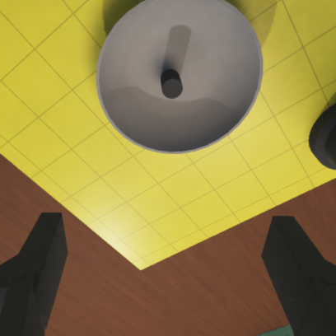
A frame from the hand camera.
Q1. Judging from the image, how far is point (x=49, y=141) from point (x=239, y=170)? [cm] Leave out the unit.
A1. 24.0

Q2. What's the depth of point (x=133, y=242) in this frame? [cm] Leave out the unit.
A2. 48.6

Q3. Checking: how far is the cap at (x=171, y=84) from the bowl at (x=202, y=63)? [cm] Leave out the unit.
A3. 4.5

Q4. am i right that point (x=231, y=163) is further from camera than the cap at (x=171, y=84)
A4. yes

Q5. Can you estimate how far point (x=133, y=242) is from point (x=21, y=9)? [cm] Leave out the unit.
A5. 33.9

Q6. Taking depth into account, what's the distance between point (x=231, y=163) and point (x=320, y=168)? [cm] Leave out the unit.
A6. 11.5

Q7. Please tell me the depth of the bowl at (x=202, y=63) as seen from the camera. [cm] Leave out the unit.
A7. 33.2

